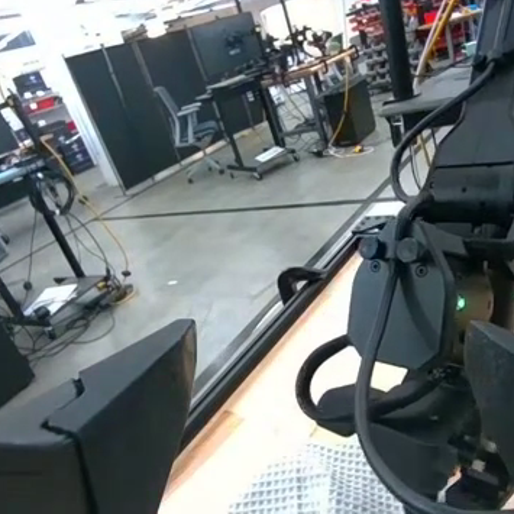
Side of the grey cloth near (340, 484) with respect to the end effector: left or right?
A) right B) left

A

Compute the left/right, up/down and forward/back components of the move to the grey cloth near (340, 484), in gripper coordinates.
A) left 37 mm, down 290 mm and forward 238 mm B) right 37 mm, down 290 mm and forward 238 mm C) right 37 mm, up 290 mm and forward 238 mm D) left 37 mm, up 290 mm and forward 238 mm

B

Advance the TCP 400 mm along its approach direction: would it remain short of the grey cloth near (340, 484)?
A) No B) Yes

A

